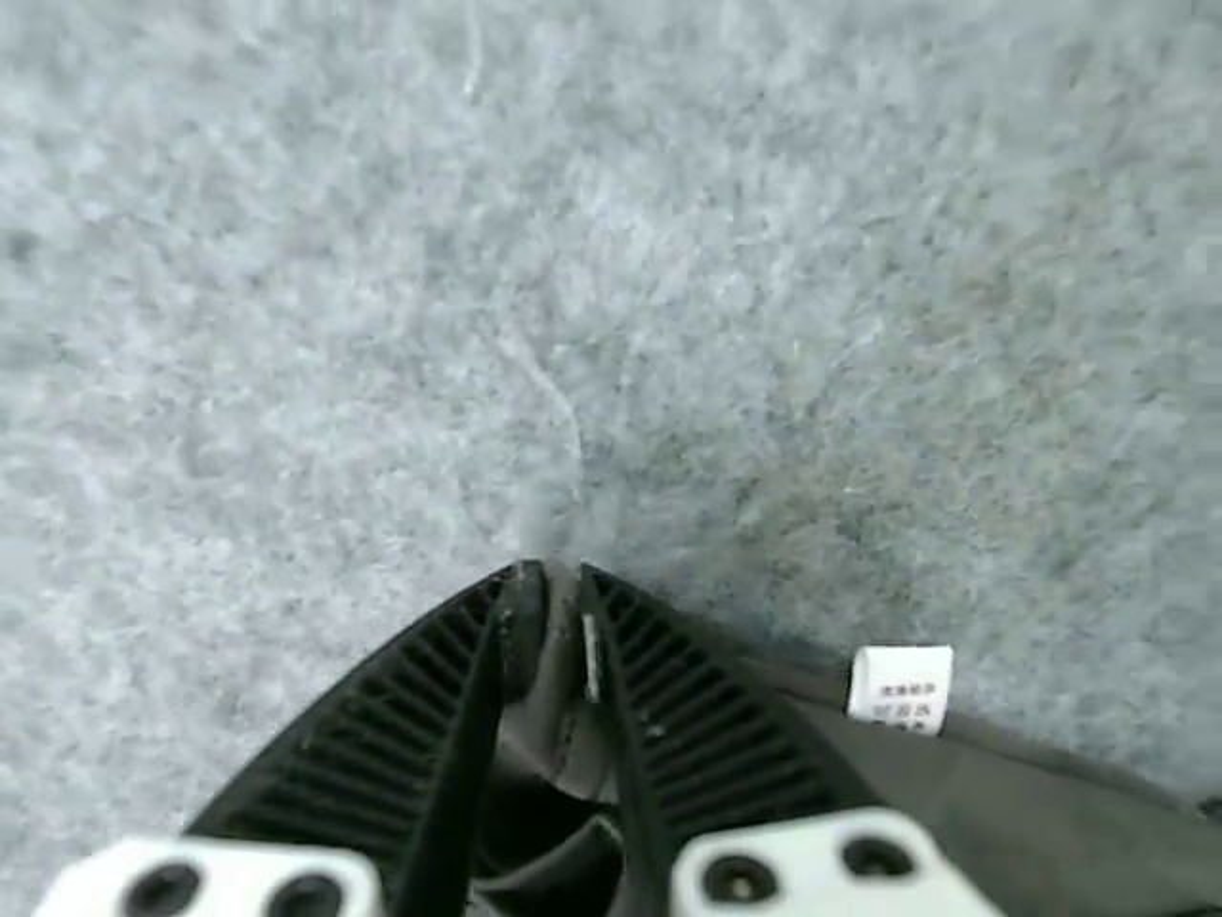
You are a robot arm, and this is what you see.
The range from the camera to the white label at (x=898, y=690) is 13.9 cm.
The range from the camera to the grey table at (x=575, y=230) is 11.1 cm.
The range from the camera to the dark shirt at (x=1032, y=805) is 14.3 cm.
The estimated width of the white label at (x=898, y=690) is 1.6 cm.
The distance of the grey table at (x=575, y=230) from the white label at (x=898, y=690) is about 8.8 cm.
